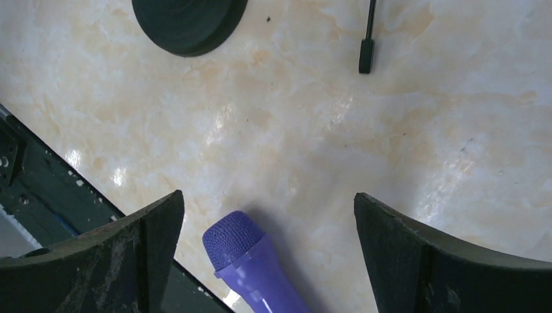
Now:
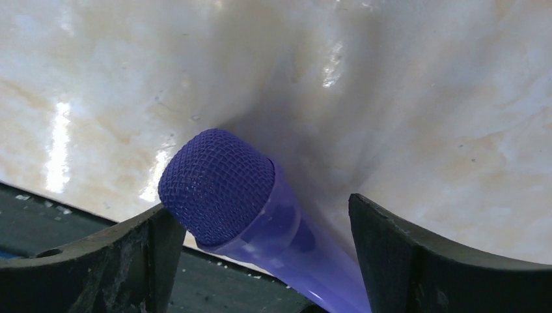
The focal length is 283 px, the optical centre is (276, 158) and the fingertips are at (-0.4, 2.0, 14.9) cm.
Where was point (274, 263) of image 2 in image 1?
[254, 295]
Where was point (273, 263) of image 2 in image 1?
[253, 295]
